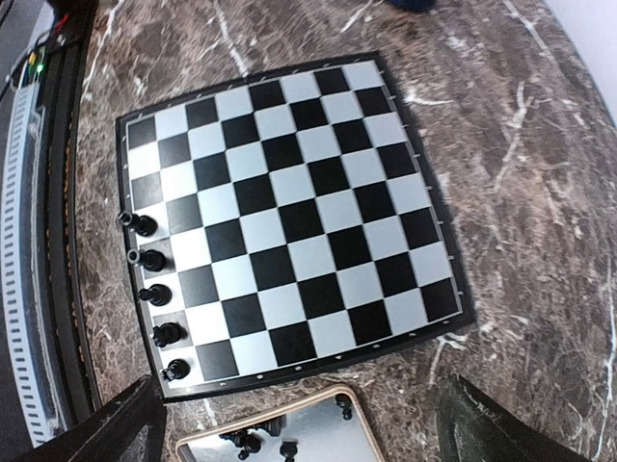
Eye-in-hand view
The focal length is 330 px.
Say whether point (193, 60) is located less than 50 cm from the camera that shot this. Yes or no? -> yes
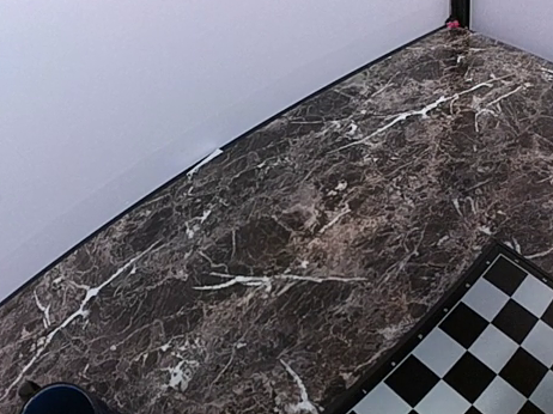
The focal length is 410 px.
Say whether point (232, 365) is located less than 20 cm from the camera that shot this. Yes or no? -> no
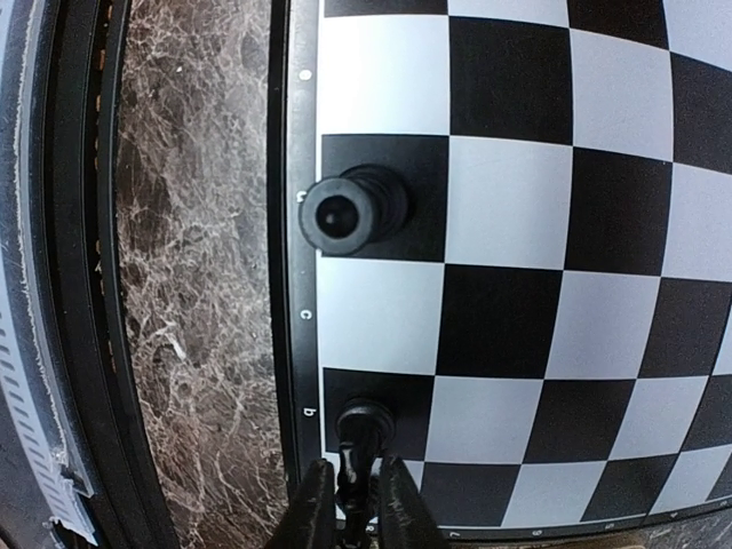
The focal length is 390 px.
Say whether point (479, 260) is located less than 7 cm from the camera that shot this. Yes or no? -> no
